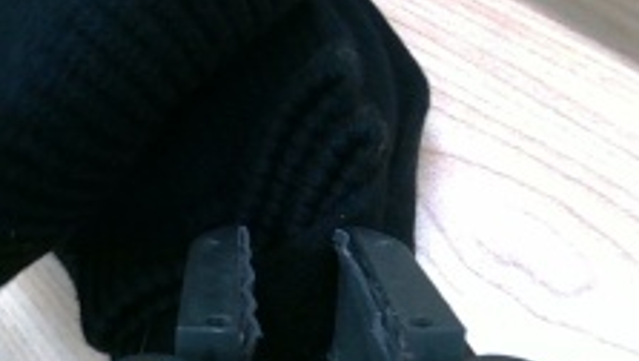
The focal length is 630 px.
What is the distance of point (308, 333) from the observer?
0.293 ft

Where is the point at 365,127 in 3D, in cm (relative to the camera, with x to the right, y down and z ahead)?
(0.6, -0.8, 9.5)

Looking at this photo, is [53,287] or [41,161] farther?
[53,287]

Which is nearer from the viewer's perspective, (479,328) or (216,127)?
(216,127)

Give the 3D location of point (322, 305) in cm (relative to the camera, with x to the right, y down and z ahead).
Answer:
(0.0, 1.8, 8.9)

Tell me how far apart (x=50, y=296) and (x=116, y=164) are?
0.07m

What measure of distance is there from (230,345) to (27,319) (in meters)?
0.09

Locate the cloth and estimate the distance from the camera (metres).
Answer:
(118, 78), 0.075 metres

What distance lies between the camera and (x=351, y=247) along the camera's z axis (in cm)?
8.7

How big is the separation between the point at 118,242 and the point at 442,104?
8.0 centimetres

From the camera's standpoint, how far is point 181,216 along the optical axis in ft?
0.30

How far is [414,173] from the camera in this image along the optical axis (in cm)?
13.2

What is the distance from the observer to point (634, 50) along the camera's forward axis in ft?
0.47

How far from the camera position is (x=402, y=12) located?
153mm

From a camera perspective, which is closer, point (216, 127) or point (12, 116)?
point (12, 116)

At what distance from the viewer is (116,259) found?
9.3cm

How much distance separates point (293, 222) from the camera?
0.09 meters

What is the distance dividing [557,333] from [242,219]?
0.07m
